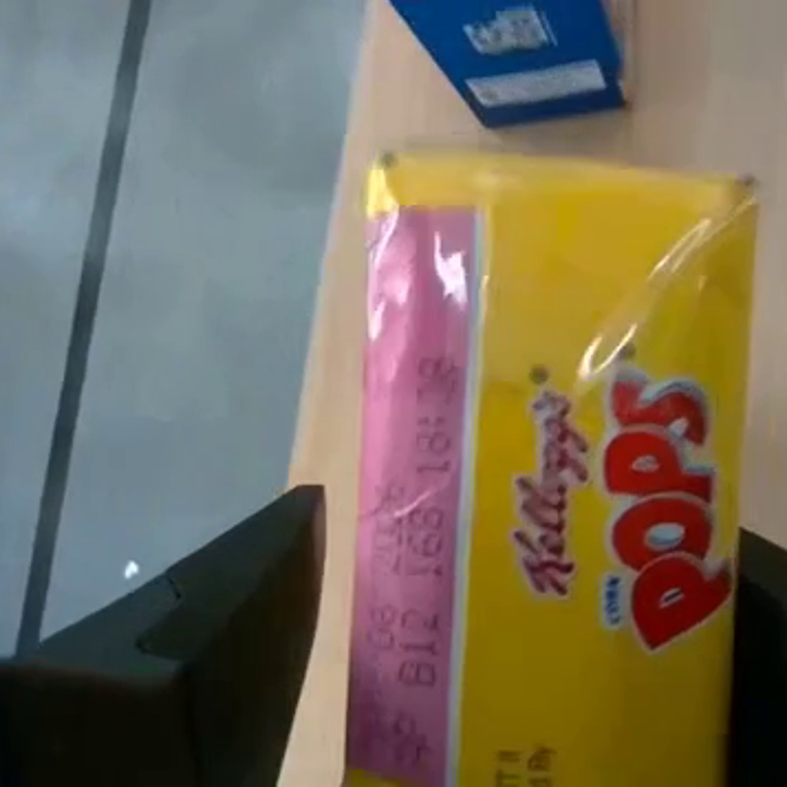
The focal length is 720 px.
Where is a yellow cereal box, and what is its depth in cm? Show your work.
Pixel: (561, 267)
Endpoints: (362, 468), (737, 482)
Size in the image = sqrt((737 - 362)**2 + (482 - 468)**2) = 375 px
Physical size ~ 3.8 cm
Distance = focal length * physical size / size in the image = 720 * 3.8 / 375 = 7.3 cm
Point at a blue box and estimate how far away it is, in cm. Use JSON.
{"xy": [521, 47], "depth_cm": 16.3}
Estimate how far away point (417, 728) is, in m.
0.072
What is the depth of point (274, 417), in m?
1.454
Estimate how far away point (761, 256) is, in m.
0.174
